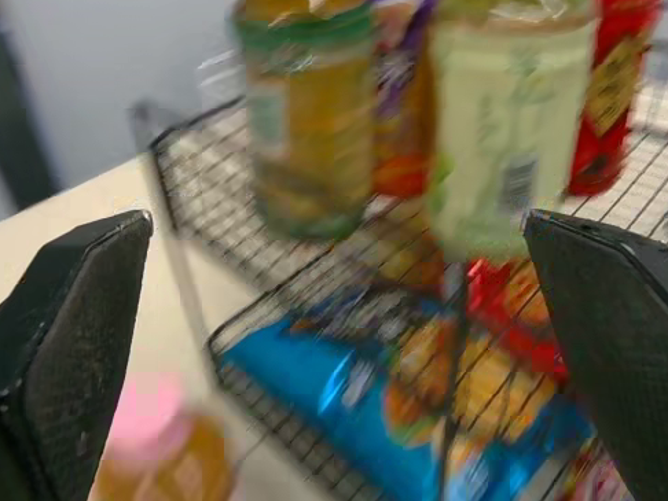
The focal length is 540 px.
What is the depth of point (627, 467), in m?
0.07
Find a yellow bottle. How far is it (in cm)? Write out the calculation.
Position in the image: (300, 22)
Edge pixels: (246, 77), (371, 60)
Apparent span = √((371 − 246)² + (77 − 60)²) = 126 px
Actual span ≈ 5.5 cm
Distance from the camera = focal length × actual span / apparent span = 540 × 5.5 / 126 = 23.6 cm
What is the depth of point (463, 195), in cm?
24.3
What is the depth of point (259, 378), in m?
0.33
